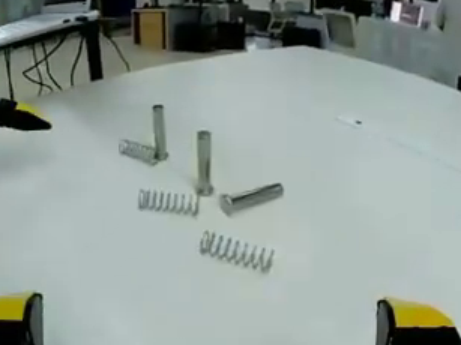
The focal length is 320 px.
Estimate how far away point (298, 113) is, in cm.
46.6
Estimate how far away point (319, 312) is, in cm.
17.3
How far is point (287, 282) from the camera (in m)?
0.196
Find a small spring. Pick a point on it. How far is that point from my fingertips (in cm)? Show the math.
Where the fingertips would meet: pixel (212, 310), depth ≈ 12.5 cm
Small spring: pixel (158, 201), depth ≈ 27.6 cm
Ahead = object depth - fingertip depth = 27.6 - 12.5 = 15.1 cm
Right of the fingertips ≈ -4.3 cm
Down from the fingertips ≈ -3.0 cm
Total distance = √(ahead² + right² + down²) = √(15.1² + (-4.3)² + (-3.0)²) = 16.0 cm
